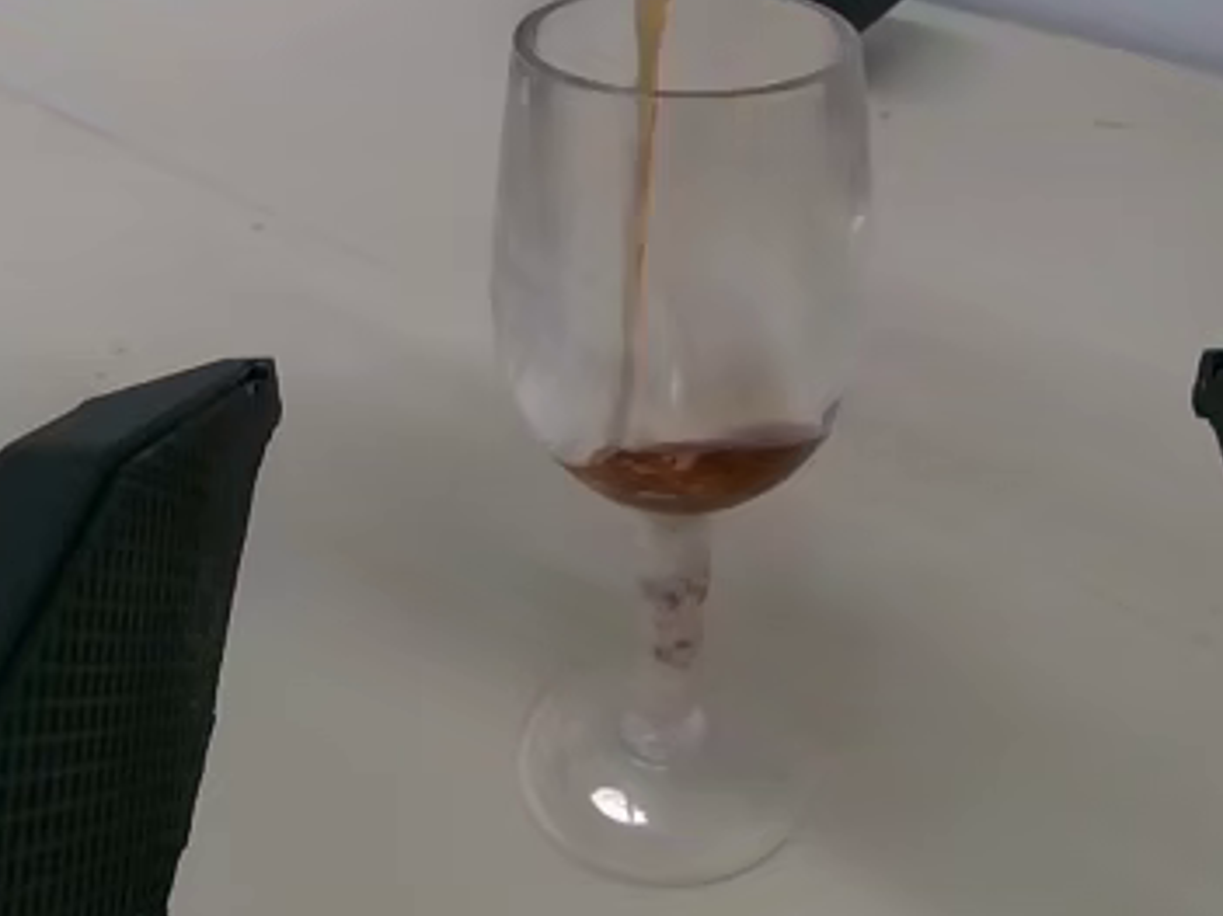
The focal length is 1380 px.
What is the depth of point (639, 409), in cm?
24.0
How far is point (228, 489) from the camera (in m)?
0.093
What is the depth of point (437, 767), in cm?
32.2
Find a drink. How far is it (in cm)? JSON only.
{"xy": [695, 478], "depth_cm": 24.5}
